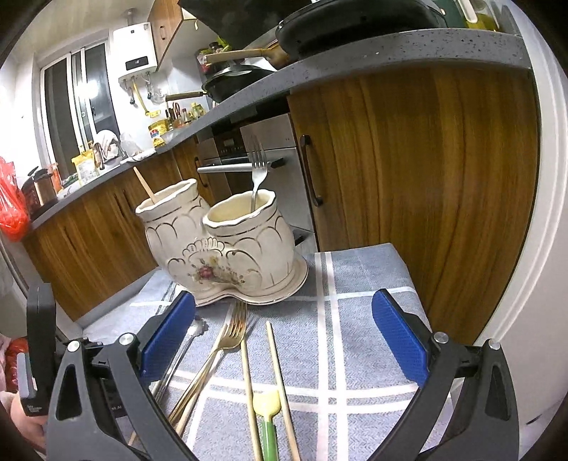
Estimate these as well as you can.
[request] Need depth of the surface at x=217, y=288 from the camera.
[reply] 251 millimeters.
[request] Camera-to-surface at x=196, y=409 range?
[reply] 140 millimeters.
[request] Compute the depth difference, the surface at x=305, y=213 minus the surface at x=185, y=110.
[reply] -760 millimeters.
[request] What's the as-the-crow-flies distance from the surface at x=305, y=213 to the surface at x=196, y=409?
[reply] 448 millimeters.
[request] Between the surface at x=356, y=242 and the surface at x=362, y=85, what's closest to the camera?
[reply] The surface at x=362, y=85.
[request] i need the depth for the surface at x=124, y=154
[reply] 1252 millimeters.
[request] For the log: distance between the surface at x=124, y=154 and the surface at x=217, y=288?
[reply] 1627 millimeters.
